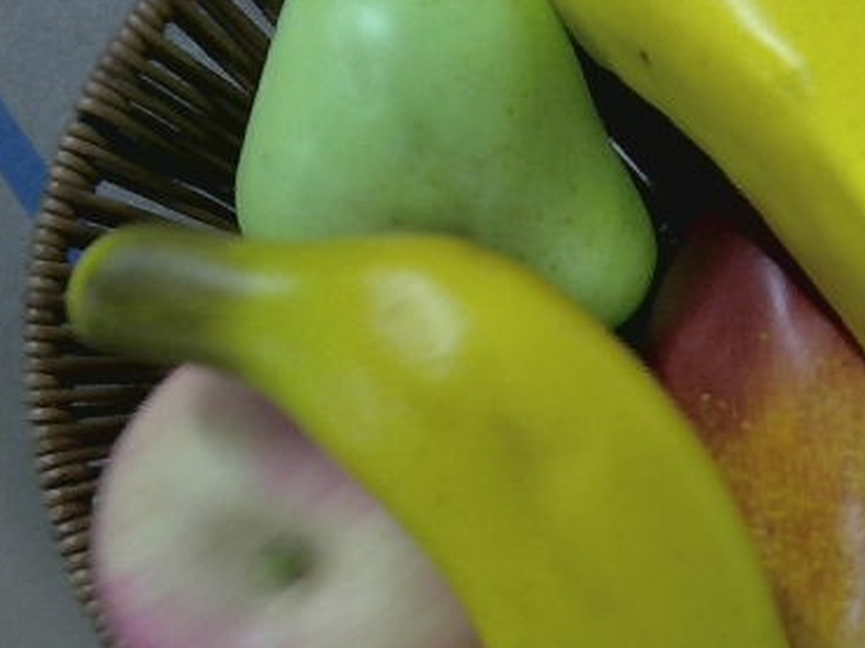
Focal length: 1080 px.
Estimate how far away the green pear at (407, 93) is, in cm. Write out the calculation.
True size ~ 6.4 cm
Edge pixels: (266, 59), (610, 143)
Size in pixels = sqrt((610 - 266)**2 + (143 - 59)**2) = 354 px
Depth = focal length * true size / size in pixels = 1080 * 6.4 / 354 = 19.5 cm
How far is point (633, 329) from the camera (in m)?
0.22
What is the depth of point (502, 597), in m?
0.13
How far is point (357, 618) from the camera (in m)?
0.17
